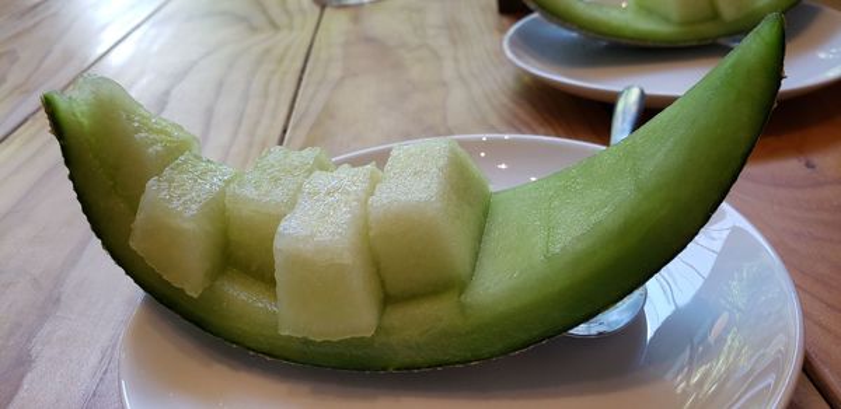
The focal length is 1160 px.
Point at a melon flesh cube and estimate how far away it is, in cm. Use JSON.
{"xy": [328, 259], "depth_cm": 33.9}
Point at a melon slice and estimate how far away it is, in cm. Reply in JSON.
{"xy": [492, 297], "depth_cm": 34.1}
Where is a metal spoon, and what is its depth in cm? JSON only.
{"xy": [634, 299], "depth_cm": 37.9}
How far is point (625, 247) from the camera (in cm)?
32.4
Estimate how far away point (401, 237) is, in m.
0.348
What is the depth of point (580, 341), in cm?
36.9
